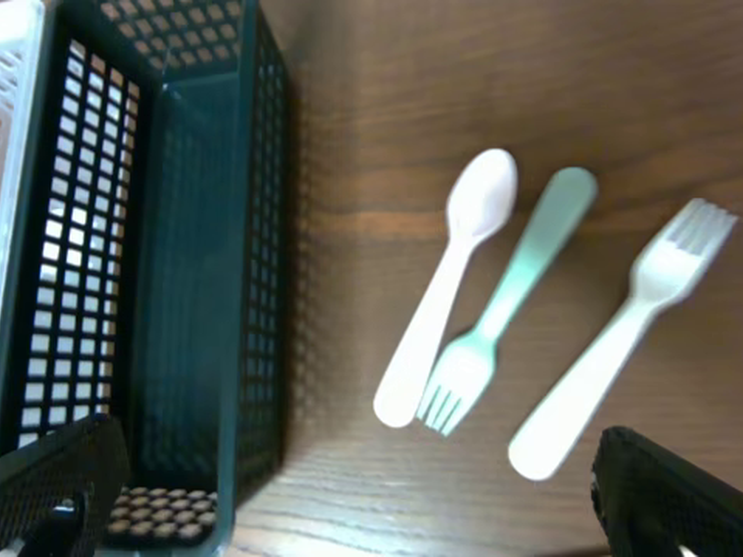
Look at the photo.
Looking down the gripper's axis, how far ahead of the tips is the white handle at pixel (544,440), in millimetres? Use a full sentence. The fingertips would draw even with the white handle at pixel (544,440) after a forward move of 124 mm.
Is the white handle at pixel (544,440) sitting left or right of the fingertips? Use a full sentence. With the gripper as reference, the white handle at pixel (544,440) sits to the right.
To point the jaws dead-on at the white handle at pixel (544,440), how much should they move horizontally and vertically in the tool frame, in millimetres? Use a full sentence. To center the white handle at pixel (544,440) on the tool axis, the gripper moves 94 mm right and 109 mm down.
